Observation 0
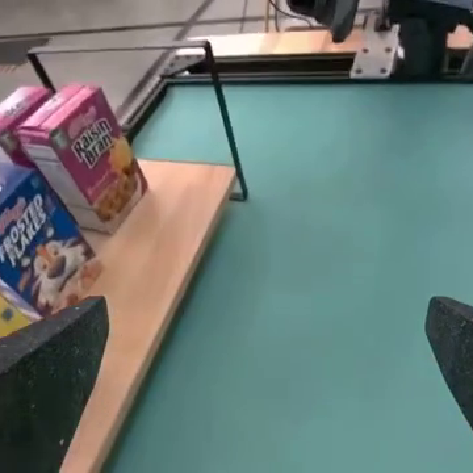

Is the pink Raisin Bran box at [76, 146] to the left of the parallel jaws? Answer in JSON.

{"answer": true}

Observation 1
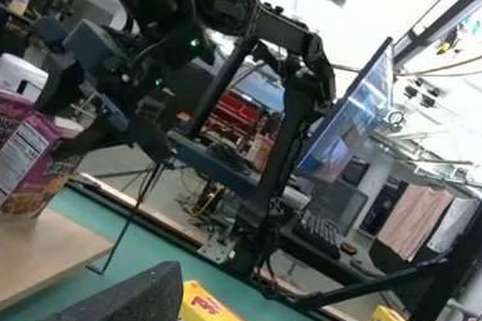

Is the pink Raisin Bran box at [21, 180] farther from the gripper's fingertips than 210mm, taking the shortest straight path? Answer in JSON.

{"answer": true}

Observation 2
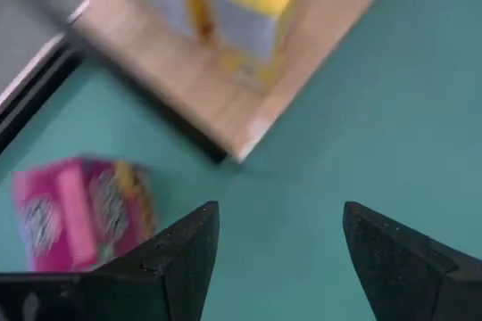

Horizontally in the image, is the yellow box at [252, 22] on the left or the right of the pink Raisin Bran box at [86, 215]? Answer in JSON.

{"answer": "right"}

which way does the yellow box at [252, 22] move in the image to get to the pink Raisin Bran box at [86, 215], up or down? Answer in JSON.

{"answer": "down"}

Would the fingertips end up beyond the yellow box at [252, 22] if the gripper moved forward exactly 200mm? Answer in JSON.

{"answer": true}

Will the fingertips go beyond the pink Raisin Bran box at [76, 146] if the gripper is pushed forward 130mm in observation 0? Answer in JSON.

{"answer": false}

